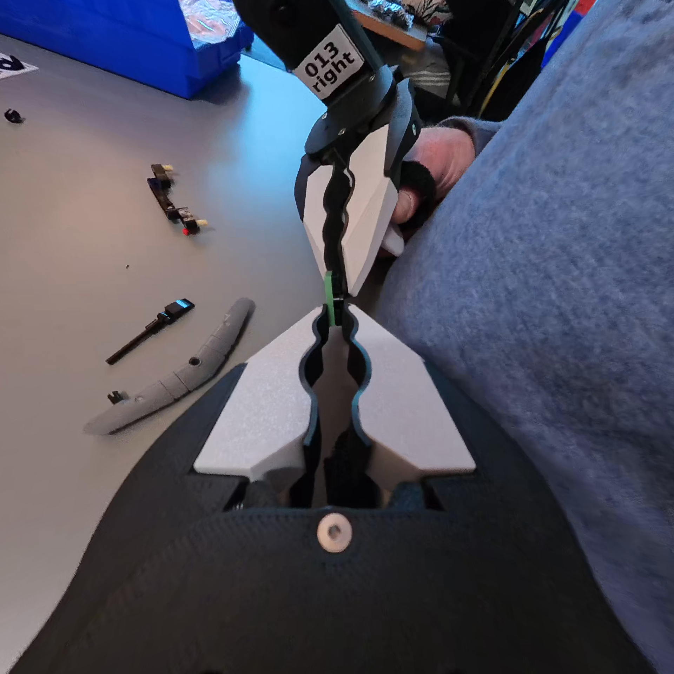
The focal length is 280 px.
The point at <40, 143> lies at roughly nine inches from the camera.
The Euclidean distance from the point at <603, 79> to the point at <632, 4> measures one inch.
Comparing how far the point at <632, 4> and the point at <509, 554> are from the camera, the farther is the point at <632, 4>.
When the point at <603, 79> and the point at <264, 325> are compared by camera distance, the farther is the point at <264, 325>.
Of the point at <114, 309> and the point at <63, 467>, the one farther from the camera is the point at <114, 309>.
